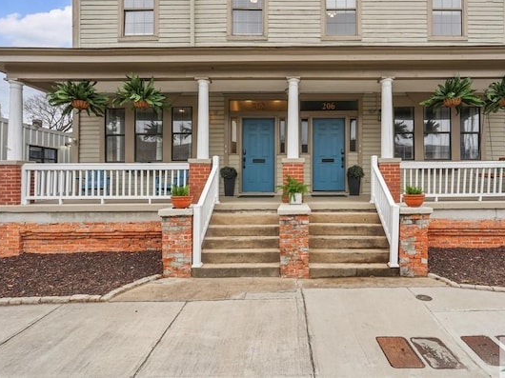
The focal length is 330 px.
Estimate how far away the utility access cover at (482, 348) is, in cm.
297.7
